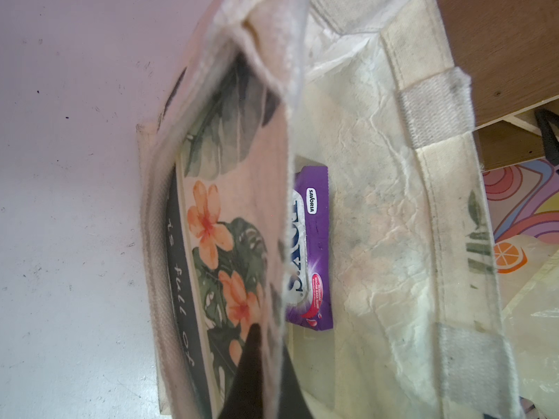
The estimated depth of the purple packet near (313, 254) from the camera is 206 mm.
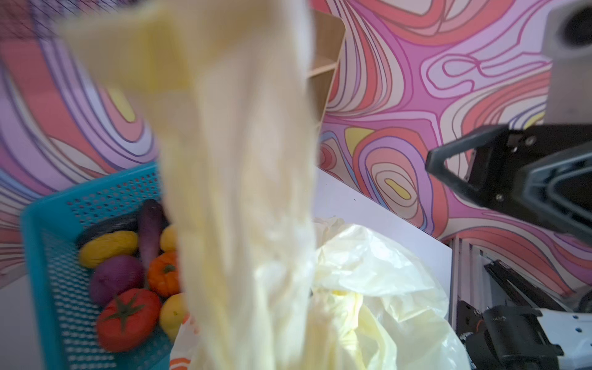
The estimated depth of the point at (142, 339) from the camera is 309 mm.
